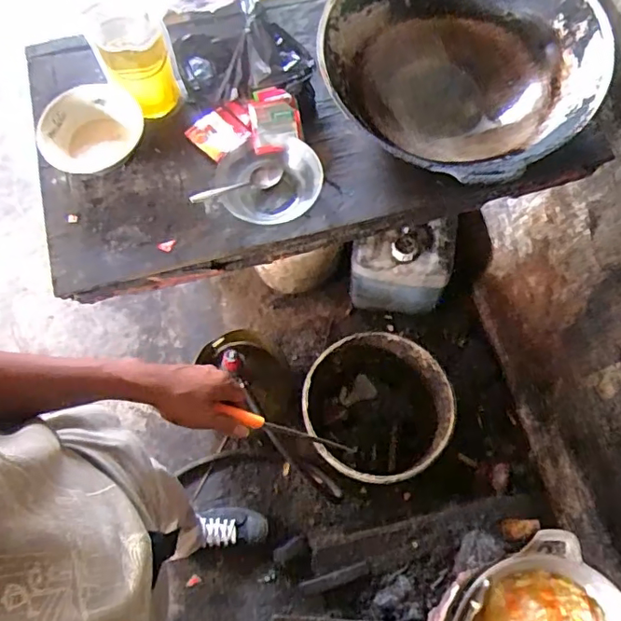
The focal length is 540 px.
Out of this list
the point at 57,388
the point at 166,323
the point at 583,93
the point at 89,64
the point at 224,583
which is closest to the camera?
the point at 57,388

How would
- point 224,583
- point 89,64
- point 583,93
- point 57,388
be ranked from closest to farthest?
1. point 57,388
2. point 583,93
3. point 89,64
4. point 224,583

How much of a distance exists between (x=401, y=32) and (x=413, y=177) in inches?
11.68

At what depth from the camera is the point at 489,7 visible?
35.66 inches

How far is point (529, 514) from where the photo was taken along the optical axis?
931 mm

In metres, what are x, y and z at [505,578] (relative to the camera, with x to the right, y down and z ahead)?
(0.272, 0.374, 0.758)

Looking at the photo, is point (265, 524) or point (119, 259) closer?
point (119, 259)

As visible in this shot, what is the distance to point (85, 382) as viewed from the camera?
1.719ft

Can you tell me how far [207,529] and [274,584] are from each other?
21.1 centimetres

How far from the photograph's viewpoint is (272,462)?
1398 millimetres

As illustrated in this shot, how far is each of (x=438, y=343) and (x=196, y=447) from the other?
0.725 meters

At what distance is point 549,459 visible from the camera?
1.337 m

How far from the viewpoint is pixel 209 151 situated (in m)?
0.859

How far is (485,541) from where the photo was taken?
0.875 m

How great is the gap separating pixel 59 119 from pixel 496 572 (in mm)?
910

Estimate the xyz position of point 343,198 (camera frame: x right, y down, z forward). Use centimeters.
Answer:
(5.3, -17.8, 86.2)

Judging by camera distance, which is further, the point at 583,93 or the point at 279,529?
the point at 279,529

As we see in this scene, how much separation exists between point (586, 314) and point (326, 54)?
70.2cm

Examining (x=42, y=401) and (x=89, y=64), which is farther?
(x=89, y=64)

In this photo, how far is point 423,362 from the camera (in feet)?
3.943

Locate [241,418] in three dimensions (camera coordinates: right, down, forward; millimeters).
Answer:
(-79, 125, 629)

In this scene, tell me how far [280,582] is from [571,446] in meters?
0.760

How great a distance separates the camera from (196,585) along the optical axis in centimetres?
129.3
